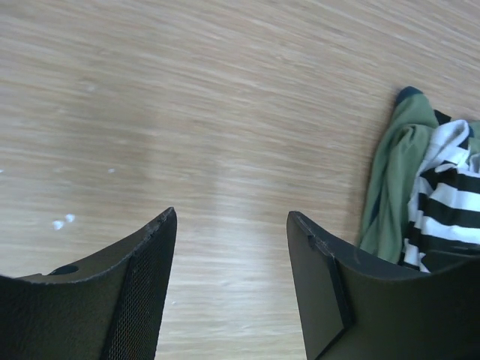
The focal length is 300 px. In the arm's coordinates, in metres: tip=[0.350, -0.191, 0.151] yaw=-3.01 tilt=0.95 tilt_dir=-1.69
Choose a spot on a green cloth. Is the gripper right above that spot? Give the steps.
Green cloth: at (402, 148)
Spot straight below the gripper: (186, 205)
Gap right in the picture ≈ 0.221 m
Gap up in the picture ≈ 0.060 m
Picture right, in the arm's axes = (cos(yaw), sin(yaw)) = (cos(-3.01), sin(-3.01)) = (-0.991, -0.131)
Picture up, in the arm's axes = (-sin(yaw), cos(yaw)) = (0.131, -0.991)
Move = gap right × picture right + gap up × picture up = 0.221 × (-0.991, -0.131) + 0.060 × (0.131, -0.991) = (-0.211, -0.088) m
Goal = tip + move = (0.350, -0.191) + (-0.211, -0.088) = (0.139, -0.279) m
Length of the move = √((-0.211)² + (-0.088)²) = 0.229 m
Lined up (within 0.02 m)? 0.229 ≥ 0.02, so no
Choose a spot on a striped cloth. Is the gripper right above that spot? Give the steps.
Striped cloth: at (444, 204)
Spot straight below the gripper: (186, 205)
Gap right in the picture ≈ 0.250 m
Gap up in the picture ≈ 0.000 m
Picture right, in the arm's axes = (cos(yaw), sin(yaw)) = (cos(-3.01), sin(-3.01)) = (-0.991, -0.131)
Picture up, in the arm's axes = (-sin(yaw), cos(yaw)) = (0.131, -0.991)
Move = gap right × picture right + gap up × picture up = 0.250 × (-0.991, -0.131) + 0.000 × (0.131, -0.991) = (-0.248, -0.033) m
Goal = tip + move = (0.350, -0.191) + (-0.248, -0.033) = (0.102, -0.224) m
Length of the move = √((-0.248)² + (-0.033)²) = 0.250 m
Lined up (within 0.02 m)? 0.250 ≥ 0.02, so no
